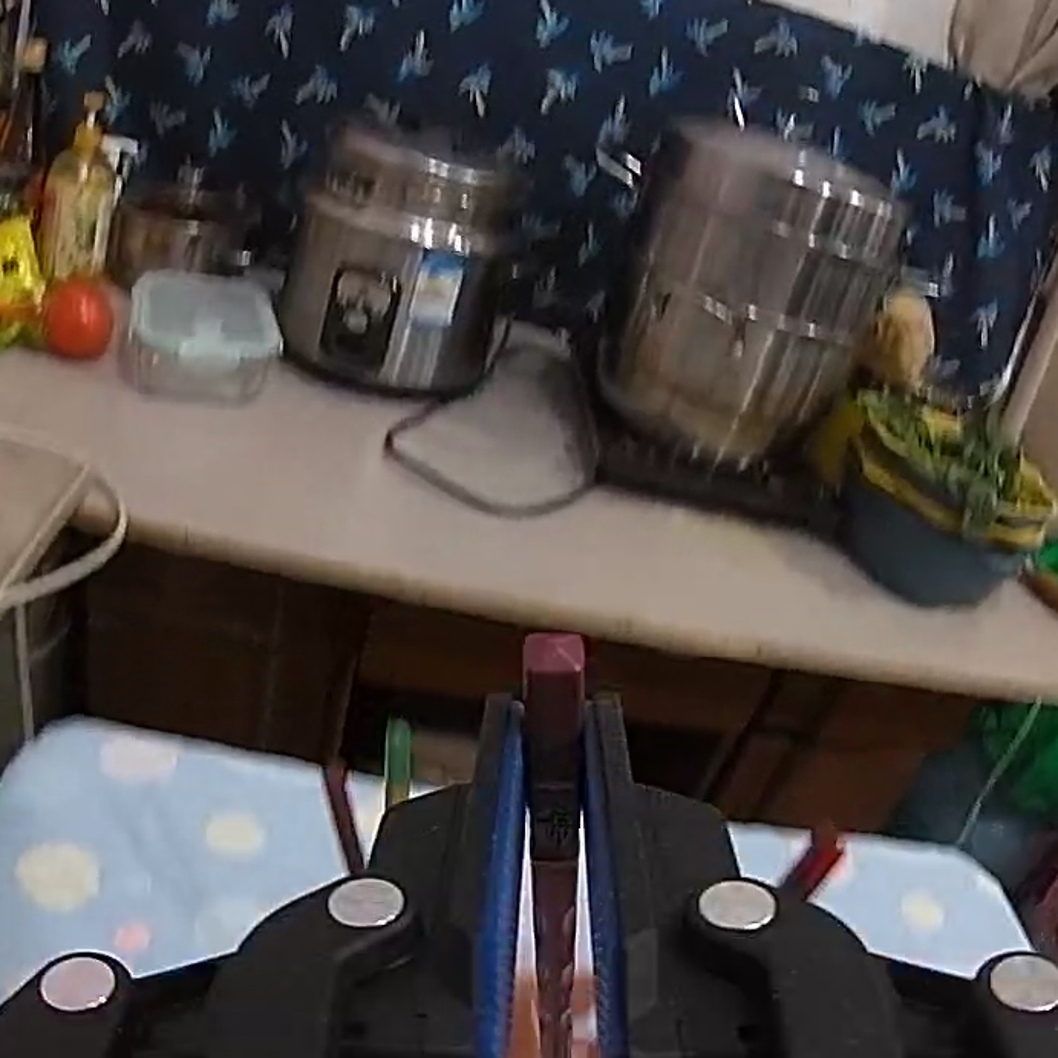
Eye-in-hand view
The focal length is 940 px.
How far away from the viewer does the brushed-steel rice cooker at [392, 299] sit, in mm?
The depth is 920mm.
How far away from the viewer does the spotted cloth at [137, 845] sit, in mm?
The depth is 464mm.
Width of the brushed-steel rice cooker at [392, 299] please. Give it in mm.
223mm or so.
